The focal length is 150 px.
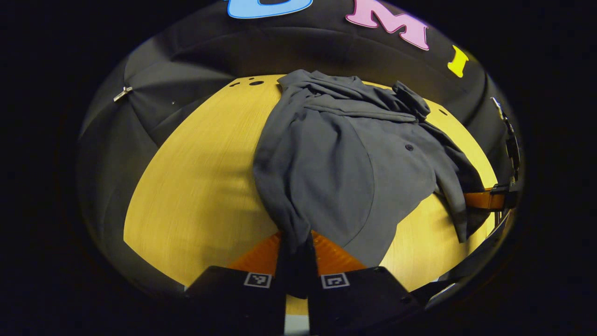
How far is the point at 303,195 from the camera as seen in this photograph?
15.2 cm

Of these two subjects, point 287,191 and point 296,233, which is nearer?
point 296,233

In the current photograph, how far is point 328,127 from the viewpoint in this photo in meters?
0.221

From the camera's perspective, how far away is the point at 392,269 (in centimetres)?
10.0

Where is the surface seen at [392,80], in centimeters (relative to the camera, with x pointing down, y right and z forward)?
(-41.5, 37.8, 39.6)

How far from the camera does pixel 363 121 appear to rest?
0.788ft

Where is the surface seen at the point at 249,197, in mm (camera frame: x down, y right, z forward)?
(33, -57, 166)

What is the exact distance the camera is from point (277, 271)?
0.073 meters

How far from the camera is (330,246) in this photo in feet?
0.339

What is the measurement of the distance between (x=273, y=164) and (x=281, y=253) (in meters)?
0.117

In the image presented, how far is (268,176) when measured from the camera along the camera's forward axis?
0.170 metres

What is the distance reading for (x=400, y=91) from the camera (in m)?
0.240

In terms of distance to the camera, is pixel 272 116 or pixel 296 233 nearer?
pixel 296 233

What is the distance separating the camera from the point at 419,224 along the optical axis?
0.128 m

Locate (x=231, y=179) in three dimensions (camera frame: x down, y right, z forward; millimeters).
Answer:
(11, -88, 182)

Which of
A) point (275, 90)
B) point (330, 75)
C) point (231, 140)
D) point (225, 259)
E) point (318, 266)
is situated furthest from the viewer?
point (330, 75)

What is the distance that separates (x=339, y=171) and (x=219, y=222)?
0.154m

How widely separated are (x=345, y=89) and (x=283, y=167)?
27.2cm

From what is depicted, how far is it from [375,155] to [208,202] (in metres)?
0.229

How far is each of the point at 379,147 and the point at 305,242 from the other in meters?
0.174

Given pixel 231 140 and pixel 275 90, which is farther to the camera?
pixel 275 90

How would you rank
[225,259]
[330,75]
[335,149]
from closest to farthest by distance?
1. [225,259]
2. [335,149]
3. [330,75]

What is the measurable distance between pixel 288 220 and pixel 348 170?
92 mm
